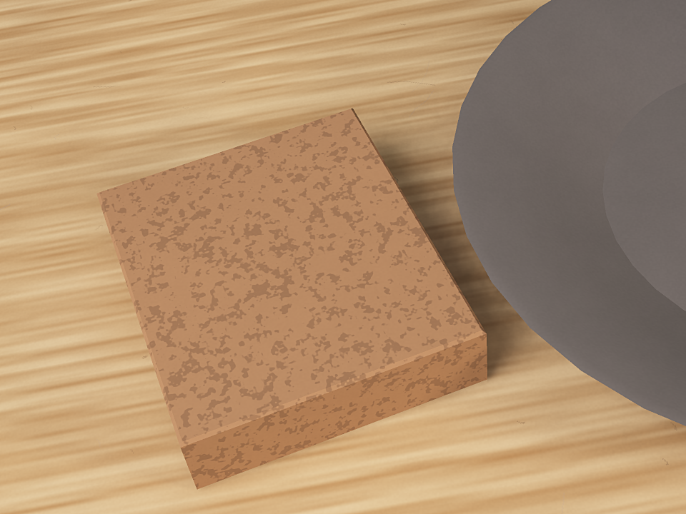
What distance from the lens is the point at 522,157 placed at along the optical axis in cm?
32.0

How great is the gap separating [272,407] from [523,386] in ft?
0.211

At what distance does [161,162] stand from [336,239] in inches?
3.19

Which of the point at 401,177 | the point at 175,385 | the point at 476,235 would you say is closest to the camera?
the point at 175,385

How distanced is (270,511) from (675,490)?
0.093 meters

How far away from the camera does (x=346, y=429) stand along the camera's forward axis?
0.923ft

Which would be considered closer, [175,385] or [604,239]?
[175,385]

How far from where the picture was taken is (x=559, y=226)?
1.004 feet

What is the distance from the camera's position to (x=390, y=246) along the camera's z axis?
0.294 m

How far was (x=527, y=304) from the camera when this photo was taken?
0.912 feet

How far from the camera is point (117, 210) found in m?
0.313

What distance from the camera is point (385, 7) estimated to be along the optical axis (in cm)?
39.2

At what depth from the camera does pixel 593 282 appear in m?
0.292

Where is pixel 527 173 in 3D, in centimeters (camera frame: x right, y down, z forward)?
(5.0, -2.3, 31.6)

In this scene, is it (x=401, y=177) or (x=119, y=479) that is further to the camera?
(x=401, y=177)

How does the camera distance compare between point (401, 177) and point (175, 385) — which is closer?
point (175, 385)

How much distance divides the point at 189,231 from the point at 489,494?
0.103 metres

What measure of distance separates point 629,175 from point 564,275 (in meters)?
0.049

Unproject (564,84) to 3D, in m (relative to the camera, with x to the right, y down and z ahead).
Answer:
(0.065, -0.050, 0.339)

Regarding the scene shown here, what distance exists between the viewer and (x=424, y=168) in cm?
34.0

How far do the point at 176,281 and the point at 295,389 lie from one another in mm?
47

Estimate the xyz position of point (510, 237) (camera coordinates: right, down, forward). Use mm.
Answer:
(43, -5, 297)

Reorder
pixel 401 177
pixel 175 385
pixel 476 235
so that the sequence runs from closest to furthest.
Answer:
pixel 175 385
pixel 476 235
pixel 401 177
